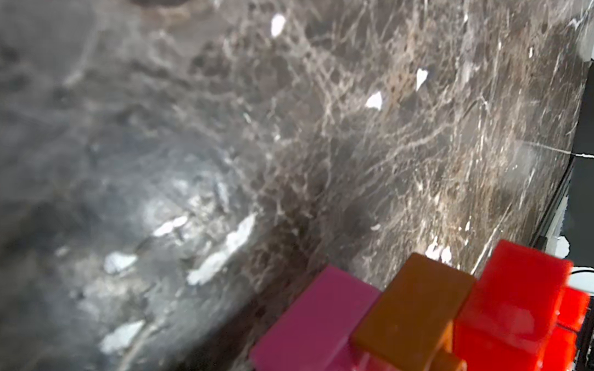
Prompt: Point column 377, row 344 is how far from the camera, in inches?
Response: Around 3.3 inches.

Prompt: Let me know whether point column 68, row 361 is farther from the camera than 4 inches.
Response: no

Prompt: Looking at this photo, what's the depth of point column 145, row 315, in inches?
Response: Depth: 2.8 inches.

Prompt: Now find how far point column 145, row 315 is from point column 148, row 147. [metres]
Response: roughly 0.028 metres

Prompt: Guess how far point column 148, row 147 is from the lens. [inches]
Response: That's 2.6 inches.

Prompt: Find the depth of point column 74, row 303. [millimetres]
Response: About 63 millimetres from the camera.

